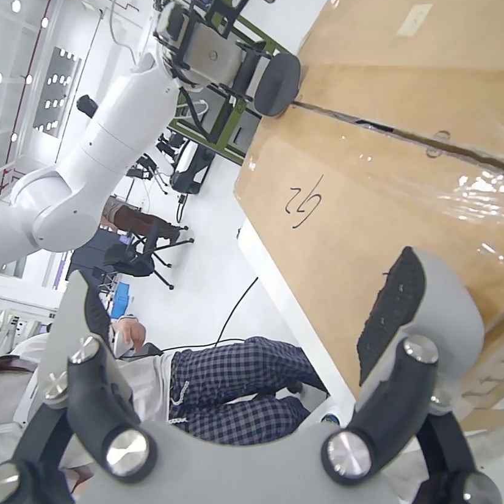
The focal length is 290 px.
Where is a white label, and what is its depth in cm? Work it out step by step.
Location: (417, 15)
Opposite edges: (404, 35), (424, 4)
Size in the image = sqrt((424 - 404)^2 + (35 - 4)^2) = 37 px
True size: about 2.1 cm
Distance = focal length * true size / size in the image = 290 * 2.1 / 37 = 16.5 cm
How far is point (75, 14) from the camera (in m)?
4.539
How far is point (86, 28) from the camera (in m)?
4.663
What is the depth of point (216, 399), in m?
0.829
